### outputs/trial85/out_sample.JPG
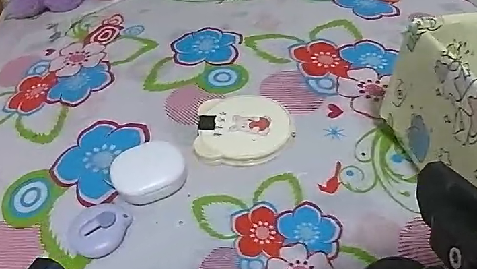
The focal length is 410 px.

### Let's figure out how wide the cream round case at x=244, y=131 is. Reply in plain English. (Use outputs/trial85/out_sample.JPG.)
That'd be about 7.3 cm.

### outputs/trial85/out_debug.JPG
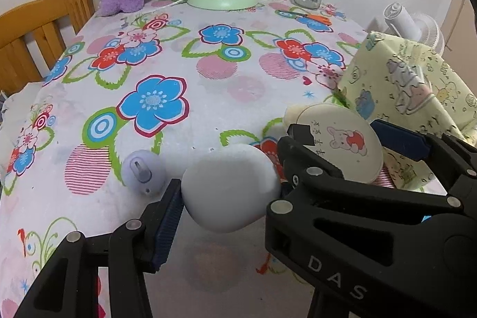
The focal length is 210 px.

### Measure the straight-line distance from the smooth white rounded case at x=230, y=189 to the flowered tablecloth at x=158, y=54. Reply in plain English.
Roughly 25.7 cm in a straight line.

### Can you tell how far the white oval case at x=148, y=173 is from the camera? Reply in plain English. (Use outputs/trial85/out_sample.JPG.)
28.3 cm or so.

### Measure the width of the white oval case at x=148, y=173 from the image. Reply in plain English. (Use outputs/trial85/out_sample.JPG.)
Roughly 5.3 cm.

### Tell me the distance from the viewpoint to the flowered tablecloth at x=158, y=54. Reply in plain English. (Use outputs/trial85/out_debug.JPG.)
The flowered tablecloth at x=158, y=54 sits about 29.0 cm away.

